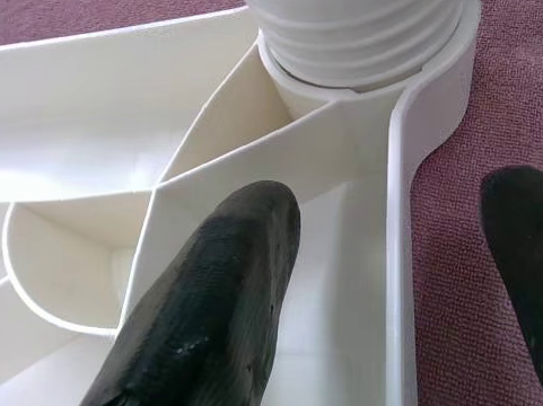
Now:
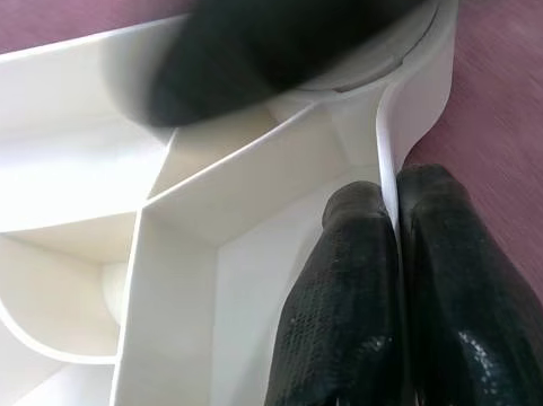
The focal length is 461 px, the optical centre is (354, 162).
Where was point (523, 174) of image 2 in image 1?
out of view
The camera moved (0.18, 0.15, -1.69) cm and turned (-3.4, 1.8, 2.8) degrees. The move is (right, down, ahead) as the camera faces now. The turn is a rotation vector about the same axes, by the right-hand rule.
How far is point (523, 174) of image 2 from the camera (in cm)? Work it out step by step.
Same point in image 1: out of view, so can't triangulate
Estimated depth ≈ 13.7 cm
